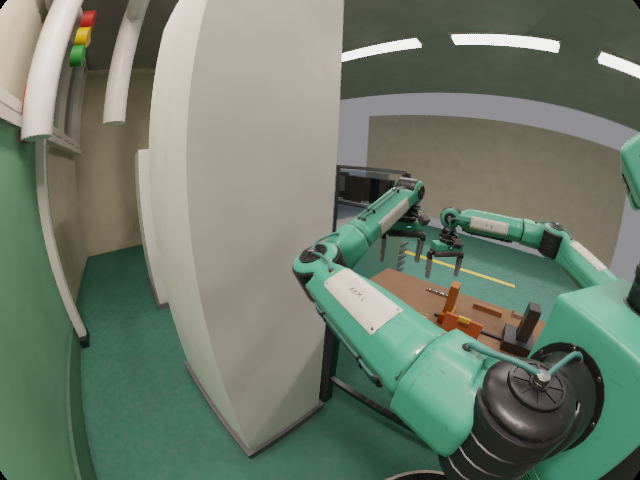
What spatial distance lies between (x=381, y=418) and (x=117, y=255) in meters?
4.38

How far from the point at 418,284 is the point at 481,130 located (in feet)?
22.91

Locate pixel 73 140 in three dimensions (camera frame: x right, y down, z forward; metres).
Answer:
(-3.365, -1.358, 1.766)

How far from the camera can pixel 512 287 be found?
8.848 feet

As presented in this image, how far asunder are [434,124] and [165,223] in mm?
8122

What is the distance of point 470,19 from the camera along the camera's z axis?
4.644 feet

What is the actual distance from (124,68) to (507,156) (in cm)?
831.7

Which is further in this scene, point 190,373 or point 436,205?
point 436,205

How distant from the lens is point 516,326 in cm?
87.6

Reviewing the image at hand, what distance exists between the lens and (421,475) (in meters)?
0.58

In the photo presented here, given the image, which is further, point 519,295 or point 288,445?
point 519,295

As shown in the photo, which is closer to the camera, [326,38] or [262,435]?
[326,38]

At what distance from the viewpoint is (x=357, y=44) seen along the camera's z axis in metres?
2.66

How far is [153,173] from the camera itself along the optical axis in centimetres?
84.2

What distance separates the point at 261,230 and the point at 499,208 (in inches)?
297.65

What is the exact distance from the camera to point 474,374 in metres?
0.14

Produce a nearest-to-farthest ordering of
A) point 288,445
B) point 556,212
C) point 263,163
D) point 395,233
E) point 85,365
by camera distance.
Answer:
point 263,163, point 395,233, point 288,445, point 85,365, point 556,212

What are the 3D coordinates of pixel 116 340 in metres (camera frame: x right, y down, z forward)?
(-1.788, 0.883, 1.413)

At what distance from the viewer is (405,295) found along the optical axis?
1.23 m

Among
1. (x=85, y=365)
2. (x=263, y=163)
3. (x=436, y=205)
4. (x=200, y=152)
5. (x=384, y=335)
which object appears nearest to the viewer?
(x=384, y=335)

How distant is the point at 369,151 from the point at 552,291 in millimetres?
7568

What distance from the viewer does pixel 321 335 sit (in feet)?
3.26

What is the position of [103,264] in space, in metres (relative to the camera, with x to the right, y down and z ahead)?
(-3.446, 0.390, 2.662)
